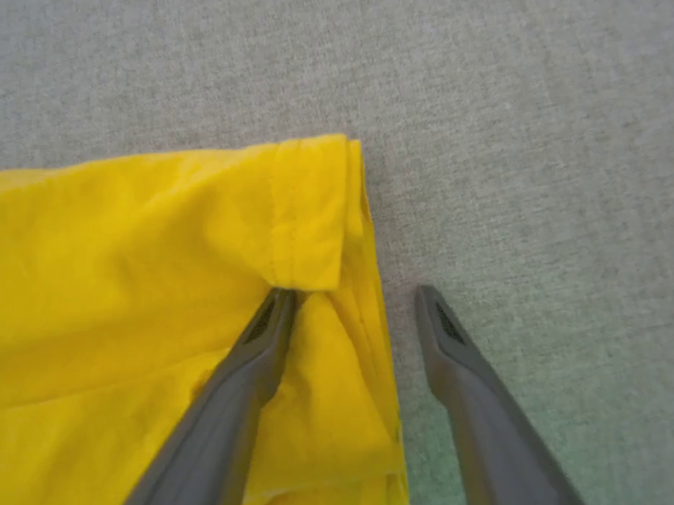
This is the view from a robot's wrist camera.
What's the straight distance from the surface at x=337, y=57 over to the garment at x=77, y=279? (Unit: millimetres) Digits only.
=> 95
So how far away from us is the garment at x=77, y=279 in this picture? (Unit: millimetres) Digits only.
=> 90
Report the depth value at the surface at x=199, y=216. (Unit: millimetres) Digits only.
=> 87
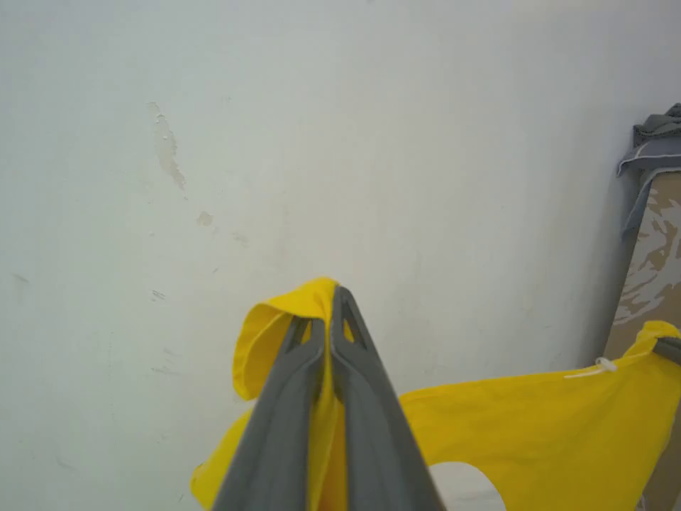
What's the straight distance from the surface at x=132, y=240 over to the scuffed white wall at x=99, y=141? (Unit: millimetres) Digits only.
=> 102
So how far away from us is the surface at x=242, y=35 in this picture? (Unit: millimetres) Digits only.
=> 364
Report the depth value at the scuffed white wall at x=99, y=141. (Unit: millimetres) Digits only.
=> 333
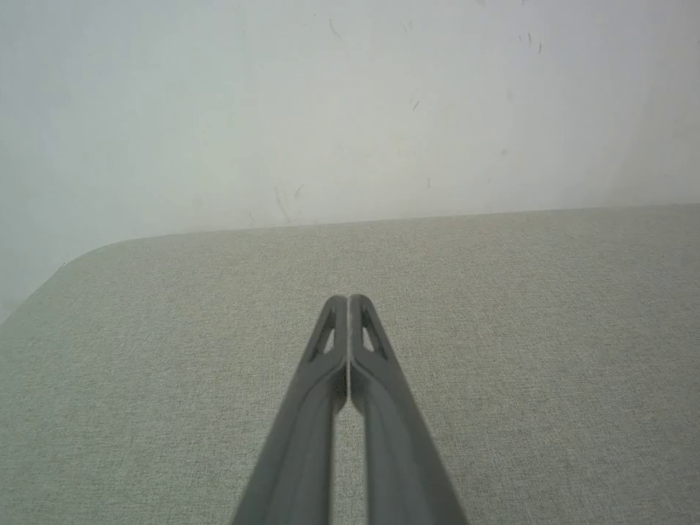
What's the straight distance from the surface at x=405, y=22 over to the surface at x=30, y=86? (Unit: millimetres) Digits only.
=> 568
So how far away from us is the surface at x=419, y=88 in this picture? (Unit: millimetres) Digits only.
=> 538
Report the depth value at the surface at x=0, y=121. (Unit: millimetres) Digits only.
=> 558
